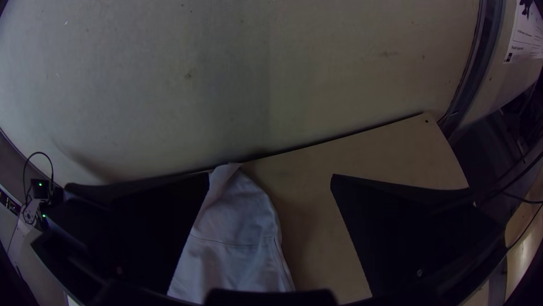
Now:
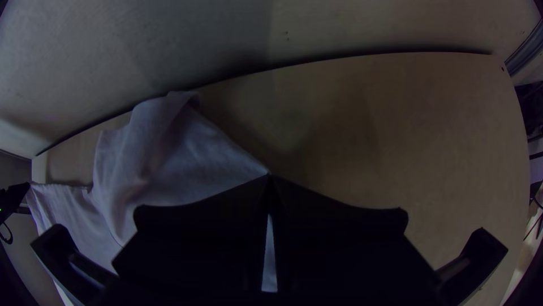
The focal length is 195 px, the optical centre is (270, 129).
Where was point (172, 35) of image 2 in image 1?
[235, 139]
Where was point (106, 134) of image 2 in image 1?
hidden
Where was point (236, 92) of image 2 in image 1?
[261, 164]
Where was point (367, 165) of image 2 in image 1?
[314, 189]
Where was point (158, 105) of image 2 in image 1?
[227, 168]
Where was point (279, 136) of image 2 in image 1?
[279, 180]
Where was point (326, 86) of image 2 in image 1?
[298, 160]
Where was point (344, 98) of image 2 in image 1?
[305, 164]
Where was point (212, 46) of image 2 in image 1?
[252, 145]
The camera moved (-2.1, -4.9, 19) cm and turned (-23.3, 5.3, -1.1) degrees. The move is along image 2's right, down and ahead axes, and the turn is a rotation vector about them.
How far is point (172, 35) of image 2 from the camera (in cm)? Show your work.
Same point in image 1: (235, 139)
Lens distortion: too large to triangulate
Estimated depth ≈ 10.6 cm
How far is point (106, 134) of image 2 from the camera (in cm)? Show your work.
Same point in image 1: hidden, so can't triangulate
Estimated depth ≈ 12.9 cm
